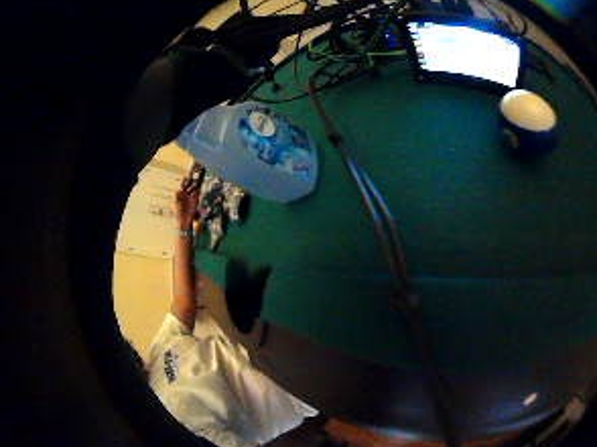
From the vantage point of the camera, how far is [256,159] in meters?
0.13

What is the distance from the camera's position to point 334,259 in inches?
5.73

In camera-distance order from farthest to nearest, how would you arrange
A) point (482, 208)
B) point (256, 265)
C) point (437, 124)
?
point (256, 265) → point (437, 124) → point (482, 208)

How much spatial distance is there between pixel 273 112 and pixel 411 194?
14.5 centimetres

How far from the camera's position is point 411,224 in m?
0.10

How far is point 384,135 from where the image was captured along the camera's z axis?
0.13 meters

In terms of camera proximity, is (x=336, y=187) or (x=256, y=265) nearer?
(x=336, y=187)

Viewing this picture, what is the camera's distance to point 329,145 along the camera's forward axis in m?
0.18

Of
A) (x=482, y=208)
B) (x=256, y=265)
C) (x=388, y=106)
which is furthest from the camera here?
(x=256, y=265)

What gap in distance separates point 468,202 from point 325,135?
0.18 meters

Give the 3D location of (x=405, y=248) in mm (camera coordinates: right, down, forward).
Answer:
(77, 19, 103)

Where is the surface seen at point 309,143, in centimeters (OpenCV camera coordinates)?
(0.8, -9.0, 17.5)

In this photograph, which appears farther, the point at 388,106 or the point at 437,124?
the point at 388,106

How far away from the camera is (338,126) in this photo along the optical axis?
186 millimetres

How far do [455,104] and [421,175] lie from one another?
0.326ft

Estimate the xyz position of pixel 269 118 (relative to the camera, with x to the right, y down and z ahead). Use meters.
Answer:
(-0.032, -0.092, 0.131)

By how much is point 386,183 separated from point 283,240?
133 millimetres

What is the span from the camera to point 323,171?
18.0 cm

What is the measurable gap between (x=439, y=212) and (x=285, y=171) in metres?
0.13

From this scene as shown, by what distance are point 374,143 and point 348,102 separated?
10.3 cm

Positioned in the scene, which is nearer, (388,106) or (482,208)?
(482,208)

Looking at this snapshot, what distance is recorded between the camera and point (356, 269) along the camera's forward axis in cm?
12.7

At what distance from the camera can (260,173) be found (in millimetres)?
143
